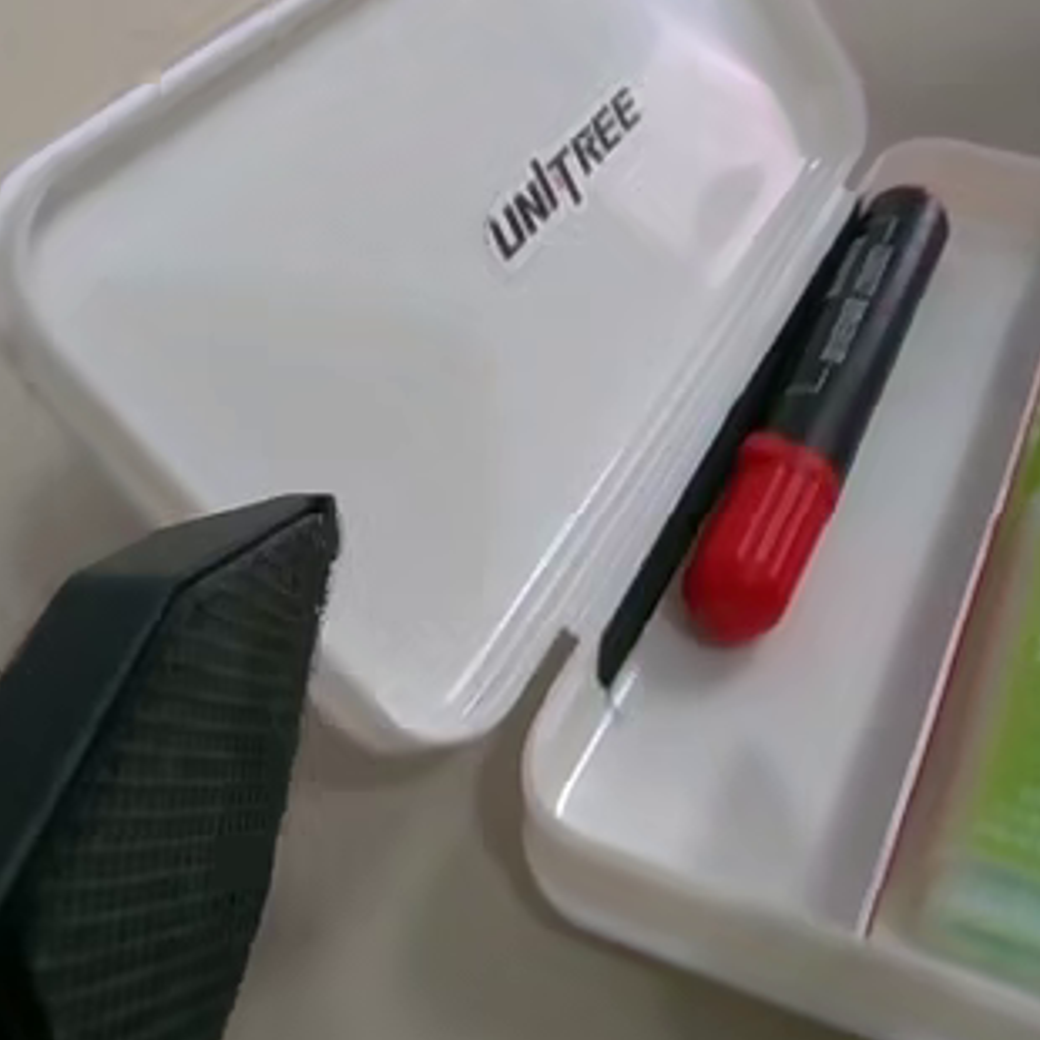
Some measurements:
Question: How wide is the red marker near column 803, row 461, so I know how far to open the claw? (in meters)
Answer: It's about 0.016 m across.

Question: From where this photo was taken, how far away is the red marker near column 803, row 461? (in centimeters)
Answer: 21.7 cm or so.

